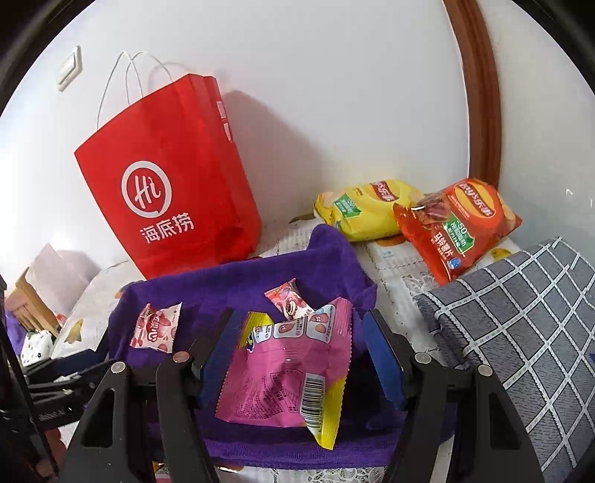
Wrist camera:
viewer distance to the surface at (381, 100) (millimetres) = 307
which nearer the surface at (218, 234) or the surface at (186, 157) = surface at (186, 157)
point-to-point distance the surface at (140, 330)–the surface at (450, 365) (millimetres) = 340
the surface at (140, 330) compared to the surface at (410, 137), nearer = surface at (140, 330)
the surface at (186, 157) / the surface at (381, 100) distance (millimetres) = 316
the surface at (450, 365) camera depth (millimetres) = 140
